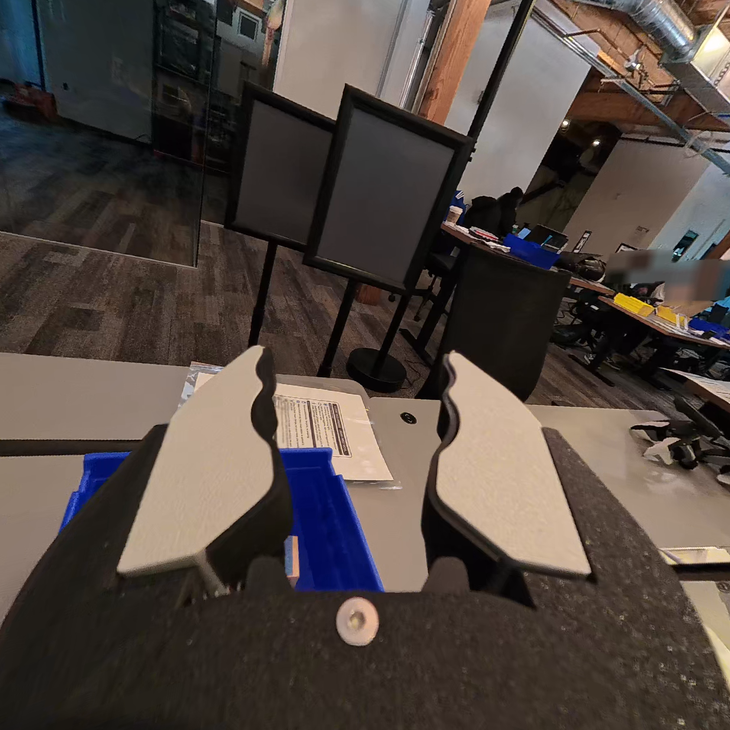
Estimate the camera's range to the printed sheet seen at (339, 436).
540mm.
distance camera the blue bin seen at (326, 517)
343mm.
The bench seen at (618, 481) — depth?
780mm.
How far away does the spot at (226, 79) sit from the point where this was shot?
3083mm.
